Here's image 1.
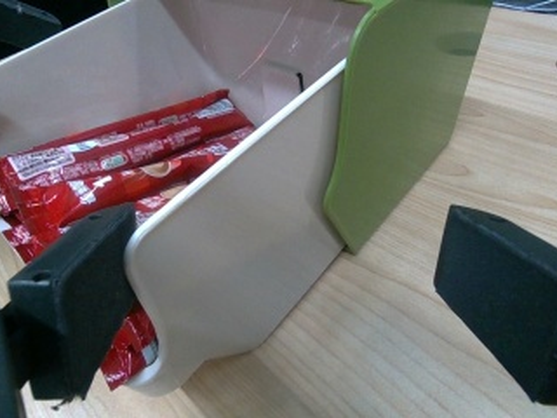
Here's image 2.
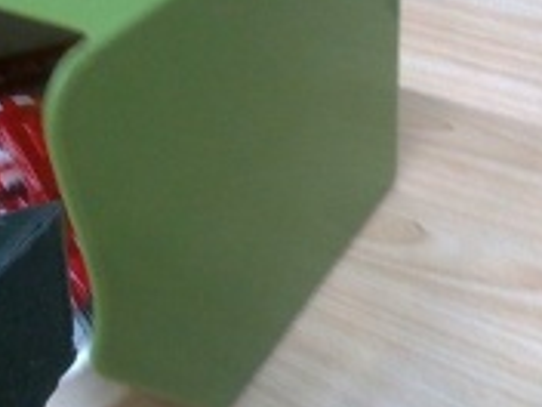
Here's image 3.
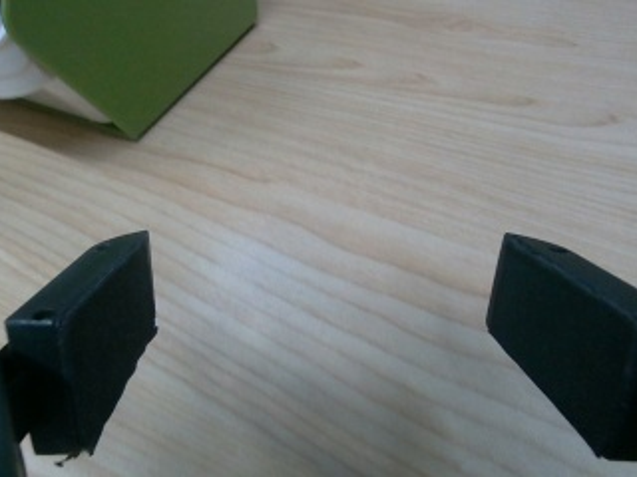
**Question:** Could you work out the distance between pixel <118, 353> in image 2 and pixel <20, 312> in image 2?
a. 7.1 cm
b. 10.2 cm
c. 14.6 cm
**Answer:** a

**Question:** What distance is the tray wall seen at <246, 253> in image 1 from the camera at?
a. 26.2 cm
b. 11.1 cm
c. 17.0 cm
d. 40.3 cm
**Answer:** b

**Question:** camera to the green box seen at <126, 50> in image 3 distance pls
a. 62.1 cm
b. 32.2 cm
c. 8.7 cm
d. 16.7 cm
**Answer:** d

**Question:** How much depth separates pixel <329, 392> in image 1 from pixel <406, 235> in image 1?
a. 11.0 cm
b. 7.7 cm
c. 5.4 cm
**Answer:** c

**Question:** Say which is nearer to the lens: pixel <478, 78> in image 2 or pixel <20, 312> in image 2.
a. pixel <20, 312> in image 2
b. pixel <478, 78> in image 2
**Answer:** a

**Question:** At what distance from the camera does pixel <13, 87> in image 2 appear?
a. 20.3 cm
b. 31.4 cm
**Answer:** a

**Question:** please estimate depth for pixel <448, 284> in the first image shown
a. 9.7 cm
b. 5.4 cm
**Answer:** a

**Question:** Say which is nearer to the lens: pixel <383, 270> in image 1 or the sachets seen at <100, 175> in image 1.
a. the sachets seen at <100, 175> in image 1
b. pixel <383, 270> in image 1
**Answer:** a

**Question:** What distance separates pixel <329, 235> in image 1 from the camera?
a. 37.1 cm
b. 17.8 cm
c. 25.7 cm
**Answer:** b

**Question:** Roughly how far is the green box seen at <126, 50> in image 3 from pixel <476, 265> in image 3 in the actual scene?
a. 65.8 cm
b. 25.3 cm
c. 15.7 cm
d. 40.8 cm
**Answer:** c

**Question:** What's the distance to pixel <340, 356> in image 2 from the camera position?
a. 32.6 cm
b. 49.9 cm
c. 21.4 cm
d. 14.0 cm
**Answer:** c

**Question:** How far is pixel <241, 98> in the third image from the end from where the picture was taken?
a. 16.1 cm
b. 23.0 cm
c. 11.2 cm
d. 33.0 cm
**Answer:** b

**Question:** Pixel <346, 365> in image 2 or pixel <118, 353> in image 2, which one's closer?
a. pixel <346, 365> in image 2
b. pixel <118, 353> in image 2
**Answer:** b

